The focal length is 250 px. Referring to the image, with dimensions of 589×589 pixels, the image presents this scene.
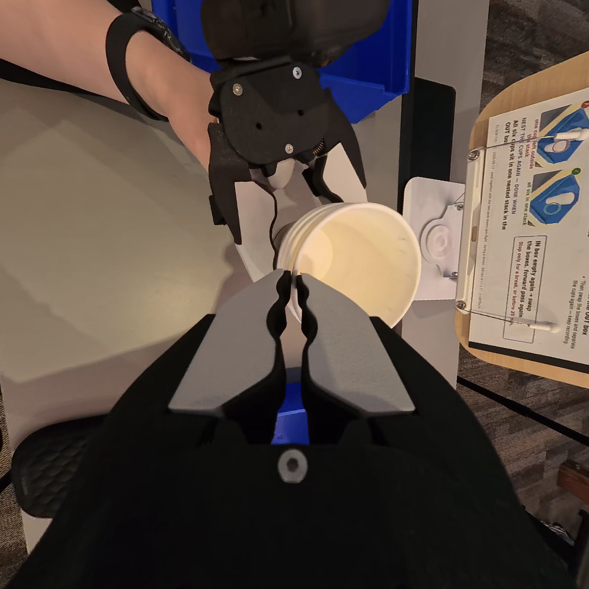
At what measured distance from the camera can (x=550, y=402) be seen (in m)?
1.906

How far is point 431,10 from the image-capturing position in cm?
41.8

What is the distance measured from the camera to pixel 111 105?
1.000 feet

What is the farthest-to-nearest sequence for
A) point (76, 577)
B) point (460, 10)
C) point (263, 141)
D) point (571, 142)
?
point (460, 10) → point (571, 142) → point (263, 141) → point (76, 577)

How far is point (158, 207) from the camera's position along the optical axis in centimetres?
33.3

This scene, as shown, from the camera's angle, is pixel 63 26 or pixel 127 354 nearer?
pixel 63 26

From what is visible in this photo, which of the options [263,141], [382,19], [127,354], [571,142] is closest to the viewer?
[382,19]

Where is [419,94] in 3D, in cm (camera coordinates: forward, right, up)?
(43.1, 21.8, 34.8)

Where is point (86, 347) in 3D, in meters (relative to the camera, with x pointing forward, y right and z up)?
(0.327, -0.275, -0.070)

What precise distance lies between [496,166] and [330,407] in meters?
0.380

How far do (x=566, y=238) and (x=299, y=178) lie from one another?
0.332 m

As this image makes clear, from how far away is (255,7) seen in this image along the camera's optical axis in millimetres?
94

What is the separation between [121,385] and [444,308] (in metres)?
0.586

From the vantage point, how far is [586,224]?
254 millimetres

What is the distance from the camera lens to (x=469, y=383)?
1034 mm

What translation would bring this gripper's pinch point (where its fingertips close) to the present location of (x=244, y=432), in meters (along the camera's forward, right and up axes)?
(-0.072, -0.014, -0.049)

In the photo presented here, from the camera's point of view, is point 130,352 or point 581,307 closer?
point 581,307

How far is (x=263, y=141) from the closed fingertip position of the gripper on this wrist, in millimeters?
89

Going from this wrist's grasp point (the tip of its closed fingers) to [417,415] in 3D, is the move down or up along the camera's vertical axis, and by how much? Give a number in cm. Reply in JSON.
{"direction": "down", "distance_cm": 4.0}

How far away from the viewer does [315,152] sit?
18.3 centimetres

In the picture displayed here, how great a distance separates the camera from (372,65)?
357mm

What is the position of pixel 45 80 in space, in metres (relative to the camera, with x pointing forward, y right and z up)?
(0.280, -0.282, 0.243)

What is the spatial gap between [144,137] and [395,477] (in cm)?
41.9

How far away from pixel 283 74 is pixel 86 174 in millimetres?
295

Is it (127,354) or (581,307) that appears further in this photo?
(127,354)

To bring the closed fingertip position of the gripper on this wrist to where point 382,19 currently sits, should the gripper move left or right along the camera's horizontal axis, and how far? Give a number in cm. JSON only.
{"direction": "right", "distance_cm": 3.3}

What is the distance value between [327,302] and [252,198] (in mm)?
103
